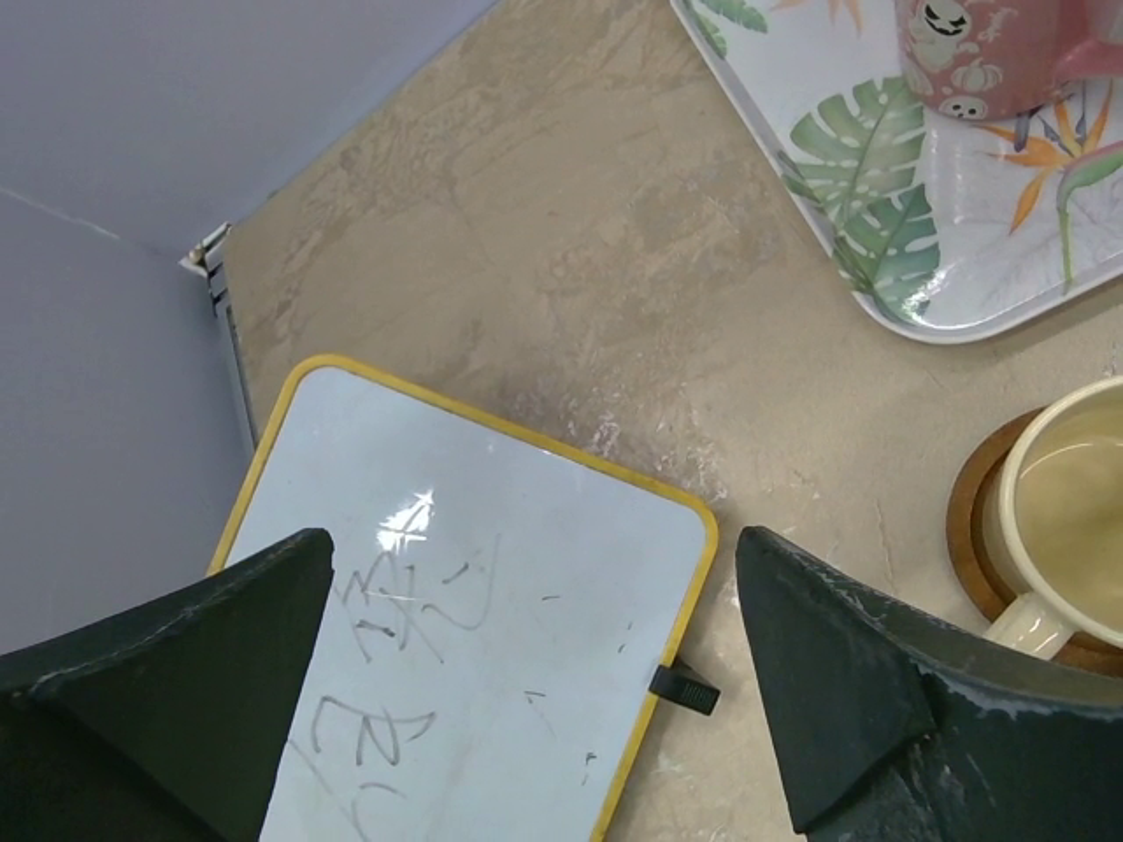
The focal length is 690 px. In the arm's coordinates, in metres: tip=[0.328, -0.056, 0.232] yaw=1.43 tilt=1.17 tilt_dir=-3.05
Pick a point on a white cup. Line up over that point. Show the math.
White cup: pixel (1090, 421)
Going straight down, the gripper lands at: (758, 585)
Gap right in the picture ≈ 0.131 m
Gap up in the picture ≈ 0.047 m
Picture right, in the arm's axes = (cos(yaw), sin(yaw)) = (cos(1.43), sin(1.43)) = (0.140, 0.990)
Picture up, in the arm's axes = (-sin(yaw), cos(yaw)) = (-0.990, 0.140)
Move = gap right × picture right + gap up × picture up = 0.131 × (0.140, 0.990) + 0.047 × (-0.990, 0.140) = (-0.028, 0.136) m
New position = tip + move = (0.328, -0.056) + (-0.028, 0.136) = (0.300, 0.080) m
Distance to move = √((-0.028)² + 0.136²) = 0.139 m
Lined up before the move (within 0.02 m)? 0.139 ≥ 0.02, so no
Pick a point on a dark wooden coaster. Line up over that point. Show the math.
Dark wooden coaster: pixel (1085, 653)
Going straight down, the gripper lands at: (758, 585)
Gap right in the picture ≈ 0.124 m
Gap up in the picture ≈ -0.030 m
Picture right, in the arm's axes = (cos(yaw), sin(yaw)) = (cos(1.43), sin(1.43)) = (0.140, 0.990)
Picture up, in the arm's axes = (-sin(yaw), cos(yaw)) = (-0.990, 0.140)
Move = gap right × picture right + gap up × picture up = 0.124 × (0.140, 0.990) + (-0.030) × (-0.990, 0.140) = (0.047, 0.119) m
New position = tip + move = (0.328, -0.056) + (0.047, 0.119) = (0.375, 0.063) m
Distance to move = √(0.047² + 0.119²) = 0.128 m
Lined up before the move (within 0.02 m)? 0.128 ≥ 0.02, so no
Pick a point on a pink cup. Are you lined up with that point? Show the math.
Pink cup: pixel (979, 60)
Going straight down, the gripper lands at: (758, 585)
Gap right in the picture ≈ 0.123 m
Gap up in the picture ≈ 0.204 m
Picture right, in the arm's axes = (cos(yaw), sin(yaw)) = (cos(1.43), sin(1.43)) = (0.140, 0.990)
Picture up, in the arm's axes = (-sin(yaw), cos(yaw)) = (-0.990, 0.140)
Move = gap right × picture right + gap up × picture up = 0.123 × (0.140, 0.990) + 0.204 × (-0.990, 0.140) = (-0.185, 0.150) m
New position = tip + move = (0.328, -0.056) + (-0.185, 0.150) = (0.143, 0.094) m
Distance to move = √((-0.185)² + 0.150²) = 0.238 m
Lined up (within 0.02 m)? 0.238 ≥ 0.02, so no
